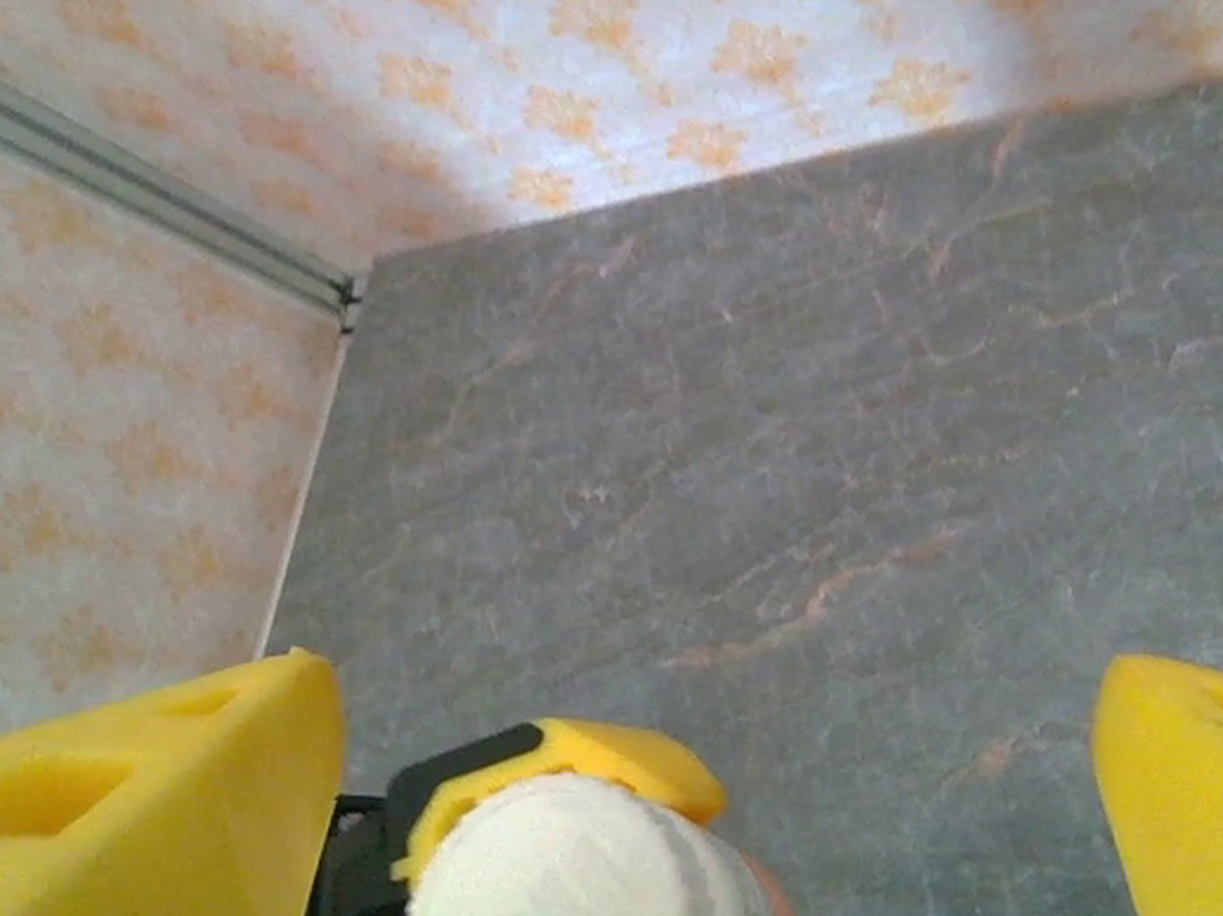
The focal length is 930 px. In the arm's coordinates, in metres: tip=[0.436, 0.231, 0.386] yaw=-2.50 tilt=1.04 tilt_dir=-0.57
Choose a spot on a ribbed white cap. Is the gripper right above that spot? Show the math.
Ribbed white cap: at (560, 851)
Spot straight below the gripper: (1180, 797)
Offset right in the image ≈ -0.042 m
Offset up in the image ≈ -0.014 m
Image right, in the arm's axes = (cos(yaw), sin(yaw)) = (cos(-2.50), sin(-2.50)) = (-0.801, -0.598)
Image up, in the arm's axes = (-sin(yaw), cos(yaw)) = (0.598, -0.801)
Move = offset right * image right + offset up * image up = -0.042 * (-0.801, -0.598) + (-0.014) * (0.598, -0.801) = (0.025, 0.036) m
Goal = tip + move = (0.436, 0.231) + (0.025, 0.036) = (0.461, 0.267) m
Length of the move = sqrt(0.025^2 + 0.036^2) = 0.044 m
Lined up (within 0.02 m)? 0.044 >= 0.02, so no
